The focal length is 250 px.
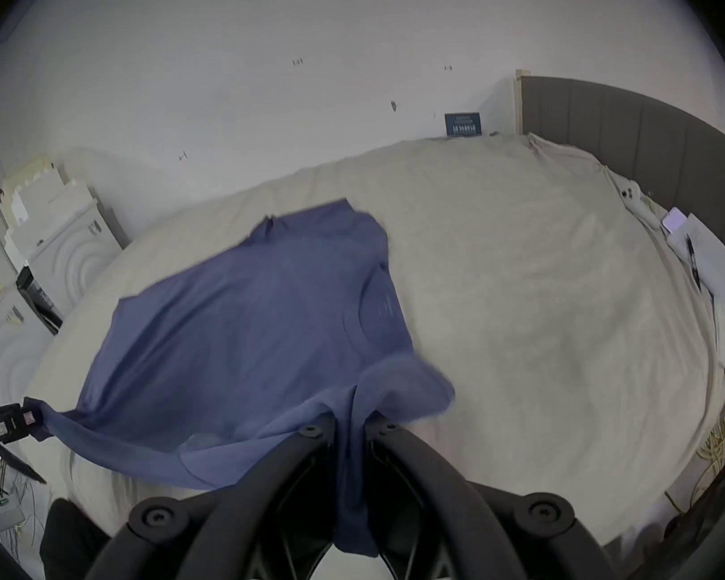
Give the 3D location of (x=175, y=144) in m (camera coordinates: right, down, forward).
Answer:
(-0.864, -0.702, 0.857)

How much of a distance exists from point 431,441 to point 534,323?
0.172m

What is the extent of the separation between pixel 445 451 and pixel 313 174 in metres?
0.894

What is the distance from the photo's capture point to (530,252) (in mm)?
325

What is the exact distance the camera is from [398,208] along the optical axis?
482 millimetres

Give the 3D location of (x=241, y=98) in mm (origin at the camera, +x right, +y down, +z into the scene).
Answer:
(-497, -821, 800)

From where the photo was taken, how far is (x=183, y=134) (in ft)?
2.748

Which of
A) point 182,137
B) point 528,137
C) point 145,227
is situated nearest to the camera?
point 528,137

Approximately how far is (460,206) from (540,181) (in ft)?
0.849

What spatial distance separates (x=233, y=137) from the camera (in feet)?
2.967

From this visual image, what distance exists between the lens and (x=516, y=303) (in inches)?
10.58

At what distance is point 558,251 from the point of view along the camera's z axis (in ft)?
1.034

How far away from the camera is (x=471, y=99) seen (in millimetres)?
881

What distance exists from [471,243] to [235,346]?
0.364 m

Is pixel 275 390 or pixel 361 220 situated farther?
pixel 361 220

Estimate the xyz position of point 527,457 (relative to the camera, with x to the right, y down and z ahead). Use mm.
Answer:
(140, 136, 152)

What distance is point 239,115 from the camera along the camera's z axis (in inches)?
33.32

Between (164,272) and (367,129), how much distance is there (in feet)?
3.082

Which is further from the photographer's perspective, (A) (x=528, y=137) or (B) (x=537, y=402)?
(A) (x=528, y=137)

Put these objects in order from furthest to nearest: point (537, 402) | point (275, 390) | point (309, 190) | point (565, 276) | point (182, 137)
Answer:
point (182, 137) → point (309, 190) → point (565, 276) → point (275, 390) → point (537, 402)

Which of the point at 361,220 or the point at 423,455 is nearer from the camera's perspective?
the point at 423,455

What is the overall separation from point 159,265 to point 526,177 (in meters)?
0.988

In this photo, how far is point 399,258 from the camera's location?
36.7 cm
